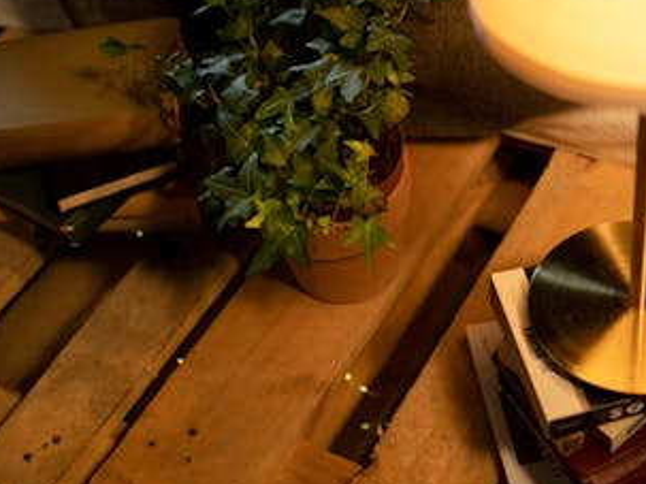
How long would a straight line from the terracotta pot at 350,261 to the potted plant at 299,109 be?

Approximately 0.13 meters.

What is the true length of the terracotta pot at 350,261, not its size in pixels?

Approximately 0.13 meters.

